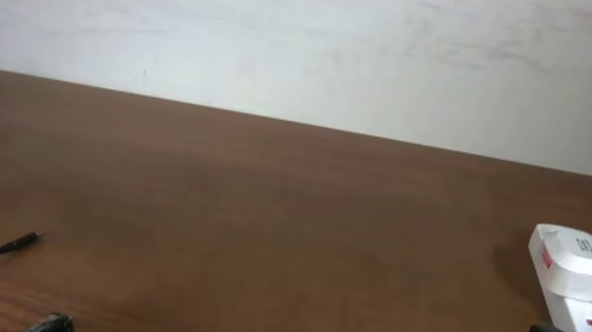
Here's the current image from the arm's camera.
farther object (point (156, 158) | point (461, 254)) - point (156, 158)
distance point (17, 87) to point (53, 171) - 0.26 m
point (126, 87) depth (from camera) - 0.67 m
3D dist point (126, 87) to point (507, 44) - 0.51 m
